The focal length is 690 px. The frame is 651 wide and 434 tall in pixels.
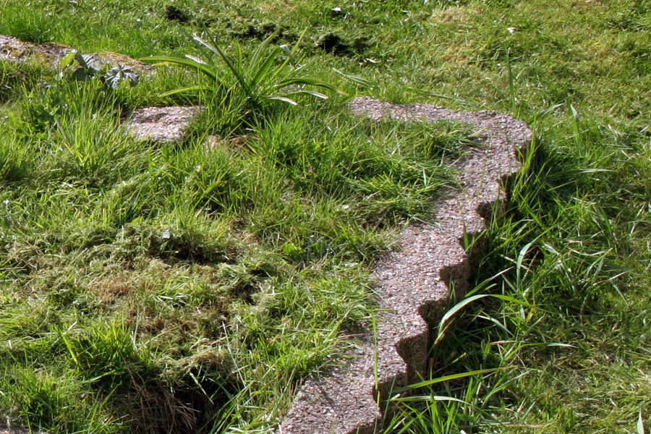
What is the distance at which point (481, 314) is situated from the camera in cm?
317

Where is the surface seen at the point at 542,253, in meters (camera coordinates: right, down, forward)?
(1.08, 0.18, 3.43)

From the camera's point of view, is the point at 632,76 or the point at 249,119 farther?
the point at 632,76

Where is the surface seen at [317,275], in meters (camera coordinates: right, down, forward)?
(-0.03, 0.26, 2.99)

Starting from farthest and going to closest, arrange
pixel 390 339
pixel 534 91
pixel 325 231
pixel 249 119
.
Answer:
pixel 534 91
pixel 249 119
pixel 325 231
pixel 390 339

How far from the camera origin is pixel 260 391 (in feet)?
8.20

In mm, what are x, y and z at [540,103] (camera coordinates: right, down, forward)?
(1479, -778, 4730)

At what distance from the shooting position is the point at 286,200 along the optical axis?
3.35 m

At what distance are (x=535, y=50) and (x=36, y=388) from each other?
14.4 ft

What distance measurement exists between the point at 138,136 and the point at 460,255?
1801 millimetres

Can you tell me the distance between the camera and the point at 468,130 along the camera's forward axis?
3.86 meters

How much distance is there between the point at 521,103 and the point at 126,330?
10.3ft

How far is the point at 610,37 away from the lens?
540 cm

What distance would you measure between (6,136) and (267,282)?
64.1 inches

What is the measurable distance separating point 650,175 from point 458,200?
4.53 ft

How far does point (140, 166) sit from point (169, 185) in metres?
0.22

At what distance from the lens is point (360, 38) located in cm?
548

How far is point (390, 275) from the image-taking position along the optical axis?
298cm

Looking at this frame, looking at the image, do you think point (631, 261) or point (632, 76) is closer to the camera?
point (631, 261)

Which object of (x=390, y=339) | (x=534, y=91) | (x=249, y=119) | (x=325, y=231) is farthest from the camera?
(x=534, y=91)

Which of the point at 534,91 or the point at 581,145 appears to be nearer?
the point at 581,145

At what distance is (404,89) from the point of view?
4461 millimetres

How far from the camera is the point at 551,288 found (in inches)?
130
